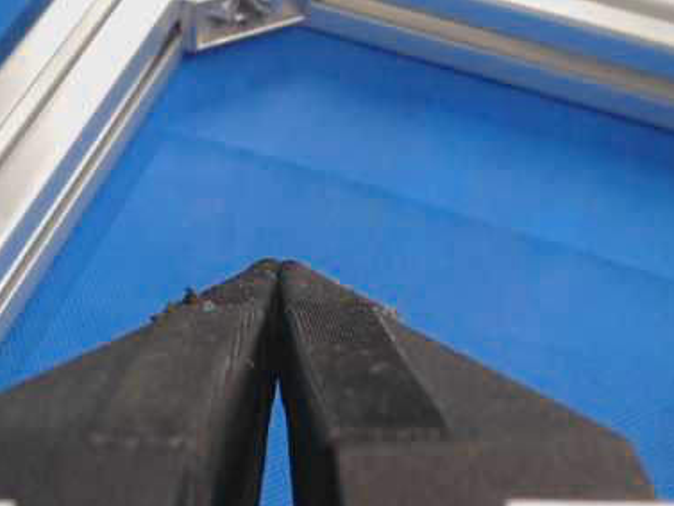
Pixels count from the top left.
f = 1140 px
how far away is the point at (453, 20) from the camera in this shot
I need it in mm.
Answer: 346 mm
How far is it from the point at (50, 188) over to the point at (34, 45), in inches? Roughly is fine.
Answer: 2 in
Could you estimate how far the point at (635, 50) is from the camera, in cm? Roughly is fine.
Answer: 33 cm
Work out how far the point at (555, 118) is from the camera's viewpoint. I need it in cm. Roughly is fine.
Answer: 34 cm
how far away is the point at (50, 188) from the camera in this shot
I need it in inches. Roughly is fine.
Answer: 11 in
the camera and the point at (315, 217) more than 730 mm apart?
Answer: No
